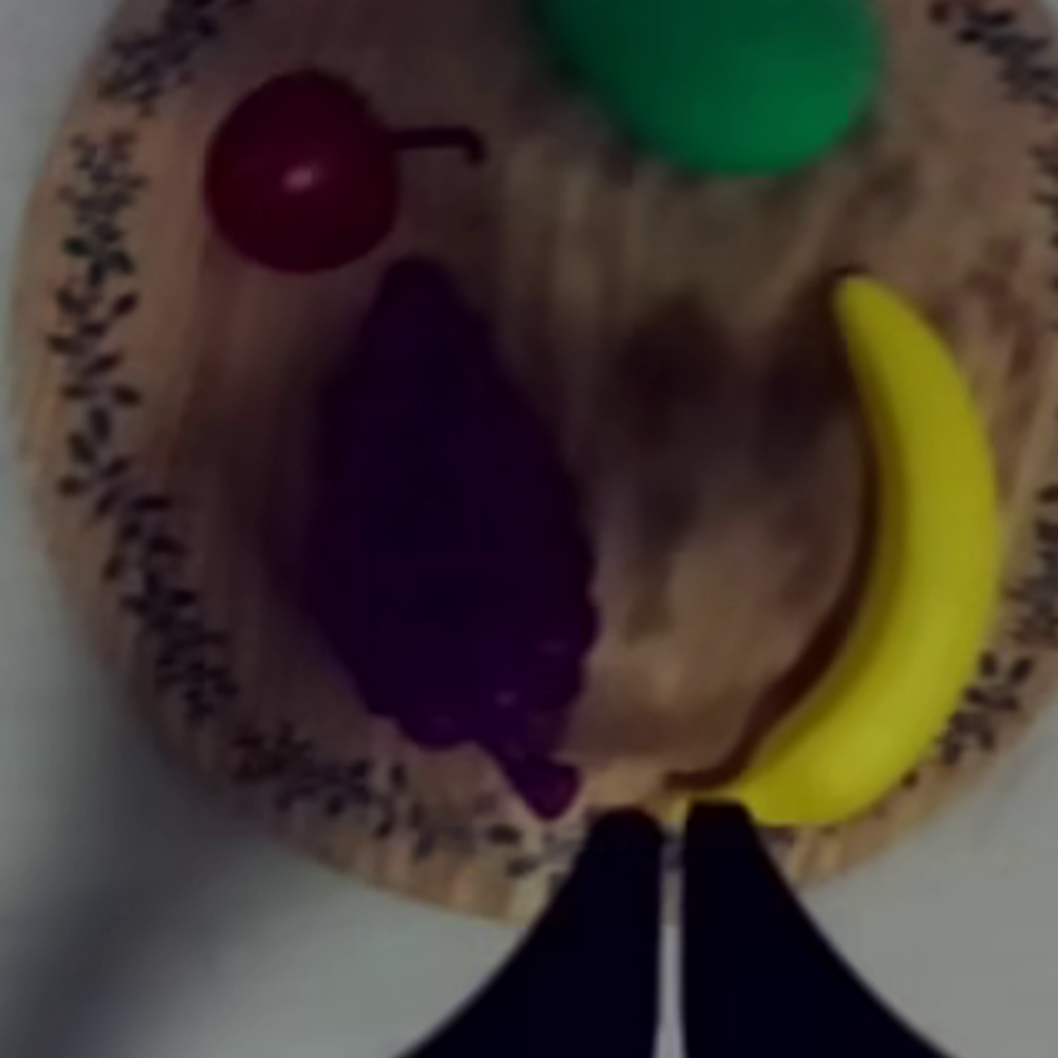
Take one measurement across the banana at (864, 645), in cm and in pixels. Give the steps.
True size ≈ 12.4 cm
Endpoints: (815, 826), (947, 344)
Apparent size = √((947 − 815)² + (826 − 344)²) = 500 px
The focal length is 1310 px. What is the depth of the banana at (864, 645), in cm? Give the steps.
Depth = focal length × true size ÷ apparent size = 1310 × 12.4 ÷ 500 = 32.5 cm
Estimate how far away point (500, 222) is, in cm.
31.1
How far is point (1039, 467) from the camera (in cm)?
34.5
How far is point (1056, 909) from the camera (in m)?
0.376
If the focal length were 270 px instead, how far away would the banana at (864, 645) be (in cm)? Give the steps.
Depth = focal length × true size ÷ apparent size = 270 × 12.4 ÷ 500 = 6.7 cm
